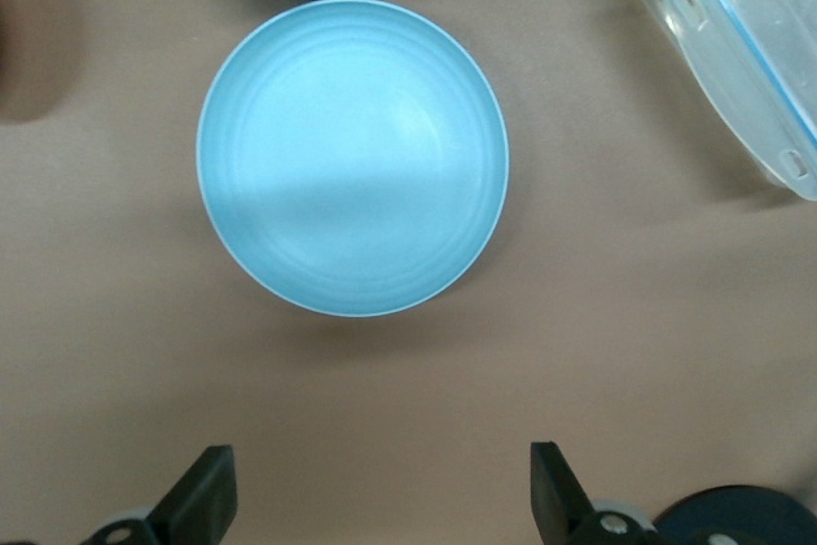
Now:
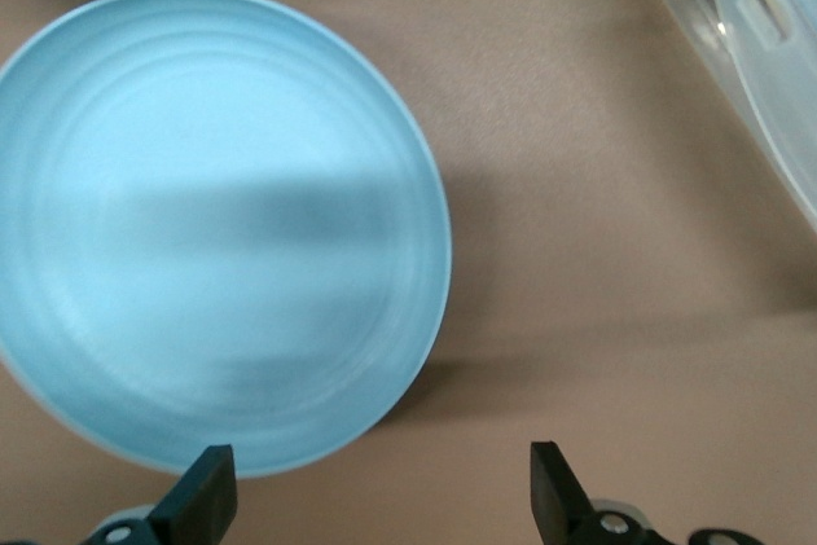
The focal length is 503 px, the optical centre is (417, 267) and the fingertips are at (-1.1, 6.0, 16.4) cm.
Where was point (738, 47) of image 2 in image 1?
[678, 27]
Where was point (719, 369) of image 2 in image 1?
[682, 241]
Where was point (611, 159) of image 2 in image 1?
[608, 101]
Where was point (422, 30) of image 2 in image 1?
[484, 19]
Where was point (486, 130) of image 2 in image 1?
[526, 83]
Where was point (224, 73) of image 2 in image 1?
[358, 52]
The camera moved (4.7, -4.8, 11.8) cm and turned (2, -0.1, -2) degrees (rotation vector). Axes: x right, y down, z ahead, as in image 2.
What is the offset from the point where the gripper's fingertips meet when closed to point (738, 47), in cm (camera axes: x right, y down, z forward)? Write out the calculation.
Match in image 1: (678, 27)
Lens distortion: small
Corrected for the turn = (678, 27) rotated by (-2, 0.1, 2) degrees = (683, 57)
Parallax in x = 683 - 738 = -55 px
Pixels from centre = 683 - 417 = 266 px
Depth = (focal length × move right - pixels from centre × move ahead) / parallax = (503 × 4.7 - 266 × 11.8) / (-55) = (2364.1 - 3138.8) / (-55) = -774.7 / (-55) = 14.1 cm
Right of the camera ≈ 9.1 cm
Down from the camera ≈ -6.3 cm
From the fingertips = (right, down, depth) - fingertips = (9.1, -6.3, 14.1) - (-1.1, 6.0, 16.4) = (10.2, -12.3, -2.3) cm
Between the fingers? no
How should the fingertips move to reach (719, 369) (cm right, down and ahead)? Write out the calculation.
Match in image 1: (682, 241)
Lens distortion: small
Corrected for the turn = (682, 241) rotated by (-2, 0.1, 2) degrees = (683, 268)
Parallax in y = 268 - 369 = -101 px
Pixels from centre = 268 - 267 = 1 px
Depth = (focal length × move down - pixels from centre × move ahead) / parallax = (503 × (-4.8) - 1 × 11.8) / (-101) = (-2414.4 - 11.8) / (-101) = -2426.2 / (-101) = 24.0 cm
Right of the camera ≈ 14.6 cm
Down from the camera ≈ 4.9 cm
From the fingertips = (right, down, depth) - fingertips = (14.6, 4.9, 24.0) - (-1.1, 6.0, 16.4) = (15.7, -1.1, 7.6) cm
Between the fingers? no
